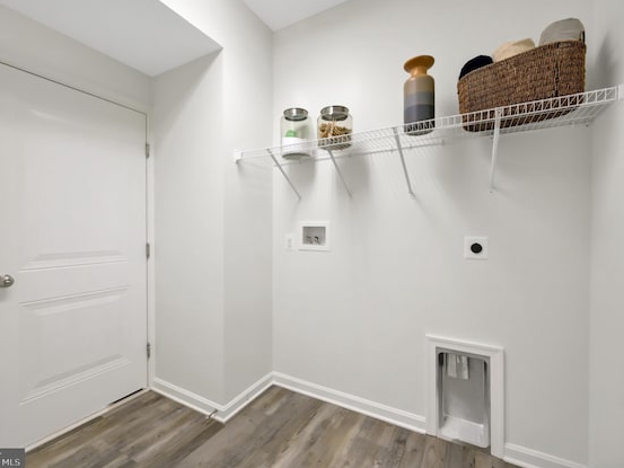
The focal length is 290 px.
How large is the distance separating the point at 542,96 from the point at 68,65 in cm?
235

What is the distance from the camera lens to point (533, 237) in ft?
4.54

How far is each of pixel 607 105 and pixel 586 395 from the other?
1.23m

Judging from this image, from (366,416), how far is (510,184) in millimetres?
1532

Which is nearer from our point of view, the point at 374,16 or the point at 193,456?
the point at 193,456

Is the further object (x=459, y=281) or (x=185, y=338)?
(x=185, y=338)

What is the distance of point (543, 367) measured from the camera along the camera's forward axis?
4.52 feet

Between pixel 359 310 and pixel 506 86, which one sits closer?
pixel 506 86

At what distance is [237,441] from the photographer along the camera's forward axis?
5.13 feet

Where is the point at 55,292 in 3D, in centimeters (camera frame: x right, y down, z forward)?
(-141, 32, 158)

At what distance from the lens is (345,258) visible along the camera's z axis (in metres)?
1.86

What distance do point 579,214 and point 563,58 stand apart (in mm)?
661

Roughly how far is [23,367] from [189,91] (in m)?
1.80

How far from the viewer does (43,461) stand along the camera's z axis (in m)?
1.40

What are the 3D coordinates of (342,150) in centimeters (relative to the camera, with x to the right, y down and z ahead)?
(19, -52, 180)

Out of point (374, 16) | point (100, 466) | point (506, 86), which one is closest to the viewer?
point (506, 86)

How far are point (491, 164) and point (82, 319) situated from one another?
240 cm

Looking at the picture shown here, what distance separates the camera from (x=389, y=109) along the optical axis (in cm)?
171

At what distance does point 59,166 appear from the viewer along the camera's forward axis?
1.59 m

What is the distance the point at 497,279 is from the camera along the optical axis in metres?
1.46

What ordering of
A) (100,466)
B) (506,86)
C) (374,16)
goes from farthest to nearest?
(374,16) > (100,466) > (506,86)

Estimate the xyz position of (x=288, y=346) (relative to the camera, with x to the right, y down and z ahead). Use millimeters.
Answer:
(-172, 813, 2095)

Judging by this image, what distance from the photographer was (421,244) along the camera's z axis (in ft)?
5.34
